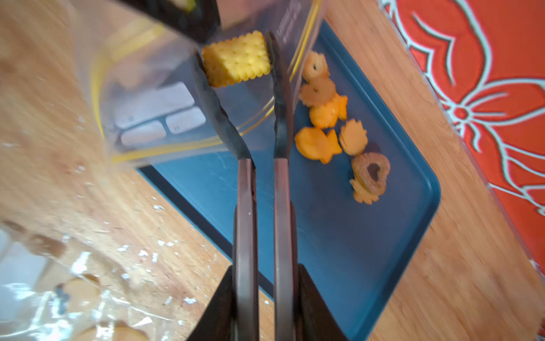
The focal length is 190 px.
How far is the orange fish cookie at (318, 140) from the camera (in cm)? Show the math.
True size: about 3.4 cm
Edges: (316, 159), (320, 129)
Size in pixels = sqrt((320 - 316)^2 + (159 - 129)^2) = 30 px
Distance from the camera = focal length * true size / size in pixels = 190 * 3.4 / 30 = 21.5 cm
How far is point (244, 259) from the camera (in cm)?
7.4
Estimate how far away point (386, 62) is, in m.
0.291
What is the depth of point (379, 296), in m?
0.255
